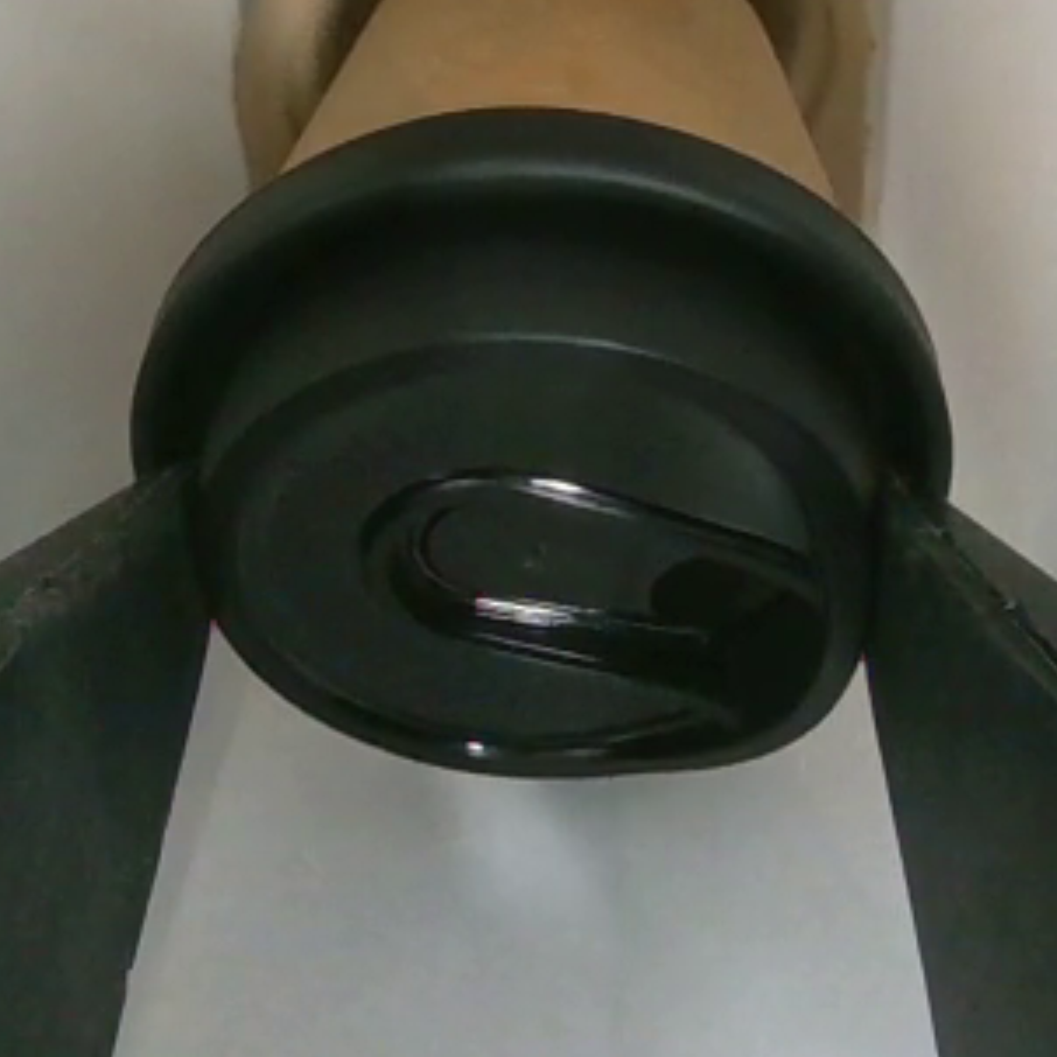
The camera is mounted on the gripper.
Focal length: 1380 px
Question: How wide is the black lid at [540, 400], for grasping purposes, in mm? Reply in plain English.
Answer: Roughly 86 mm.

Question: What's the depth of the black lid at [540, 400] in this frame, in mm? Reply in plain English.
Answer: 126 mm or so.

